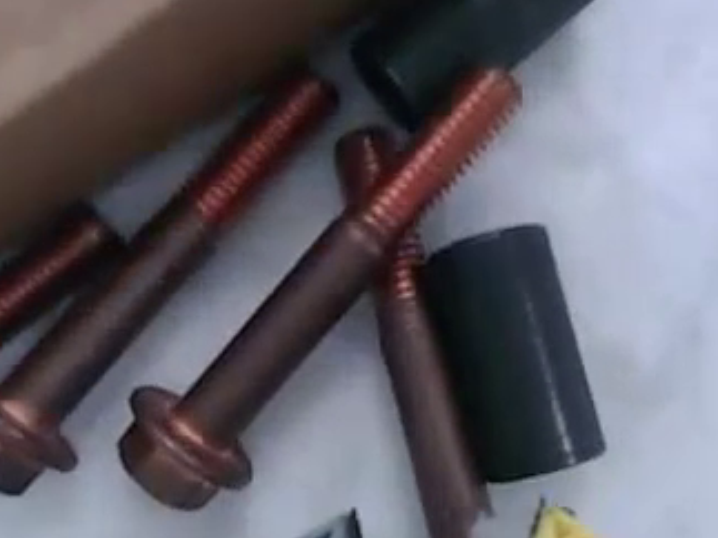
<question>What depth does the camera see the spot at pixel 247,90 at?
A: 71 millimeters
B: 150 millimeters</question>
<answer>B</answer>
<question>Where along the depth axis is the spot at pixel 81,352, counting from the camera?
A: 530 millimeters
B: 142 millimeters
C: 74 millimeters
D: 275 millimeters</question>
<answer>B</answer>
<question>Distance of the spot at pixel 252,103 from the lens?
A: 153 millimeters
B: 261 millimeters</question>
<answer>A</answer>
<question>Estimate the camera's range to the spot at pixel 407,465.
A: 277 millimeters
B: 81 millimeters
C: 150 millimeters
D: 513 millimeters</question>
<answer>C</answer>
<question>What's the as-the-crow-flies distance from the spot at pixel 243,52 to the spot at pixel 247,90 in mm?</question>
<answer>16 millimeters</answer>
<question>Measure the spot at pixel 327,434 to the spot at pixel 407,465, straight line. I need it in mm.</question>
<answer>13 millimeters</answer>
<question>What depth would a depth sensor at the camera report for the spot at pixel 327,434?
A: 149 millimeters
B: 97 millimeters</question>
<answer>A</answer>
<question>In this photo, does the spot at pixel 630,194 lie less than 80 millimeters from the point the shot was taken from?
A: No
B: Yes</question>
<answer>A</answer>
